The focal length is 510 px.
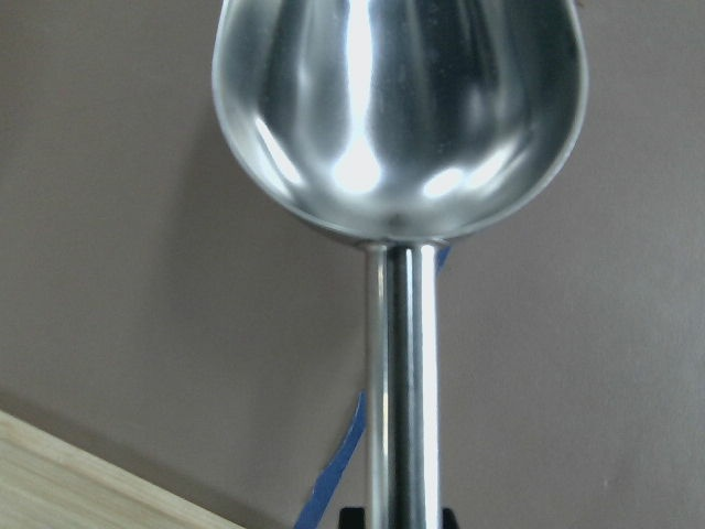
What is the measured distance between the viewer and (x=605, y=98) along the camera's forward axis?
0.820 ft

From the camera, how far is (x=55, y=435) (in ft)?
0.809

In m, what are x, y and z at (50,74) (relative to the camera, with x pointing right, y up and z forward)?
(-0.150, 0.093, 0.250)

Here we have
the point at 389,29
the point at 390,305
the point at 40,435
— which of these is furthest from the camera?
the point at 40,435

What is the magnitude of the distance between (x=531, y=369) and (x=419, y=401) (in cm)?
15.6

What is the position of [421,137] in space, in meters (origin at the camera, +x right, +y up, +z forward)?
(0.021, 0.040, 0.161)

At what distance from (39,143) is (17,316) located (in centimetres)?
8.5

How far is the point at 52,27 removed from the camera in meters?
0.250

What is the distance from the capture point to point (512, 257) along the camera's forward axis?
0.815ft

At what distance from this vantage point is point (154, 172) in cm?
24.9

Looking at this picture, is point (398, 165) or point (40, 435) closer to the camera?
point (398, 165)

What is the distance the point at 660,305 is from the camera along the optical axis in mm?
248

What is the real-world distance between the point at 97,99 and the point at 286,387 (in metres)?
0.169

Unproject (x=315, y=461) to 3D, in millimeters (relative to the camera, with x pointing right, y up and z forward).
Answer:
(-19, -96, 247)

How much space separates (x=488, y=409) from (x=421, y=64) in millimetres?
165

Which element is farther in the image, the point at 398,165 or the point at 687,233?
the point at 687,233

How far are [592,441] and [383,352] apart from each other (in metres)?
0.184

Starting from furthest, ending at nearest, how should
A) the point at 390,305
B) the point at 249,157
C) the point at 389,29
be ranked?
the point at 389,29, the point at 249,157, the point at 390,305

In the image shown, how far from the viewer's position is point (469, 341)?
24.8 cm

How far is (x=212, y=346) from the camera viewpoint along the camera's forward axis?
248mm

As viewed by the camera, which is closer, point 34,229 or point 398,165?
point 398,165

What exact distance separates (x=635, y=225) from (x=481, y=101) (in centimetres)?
13.7

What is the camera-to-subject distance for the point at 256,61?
149 millimetres
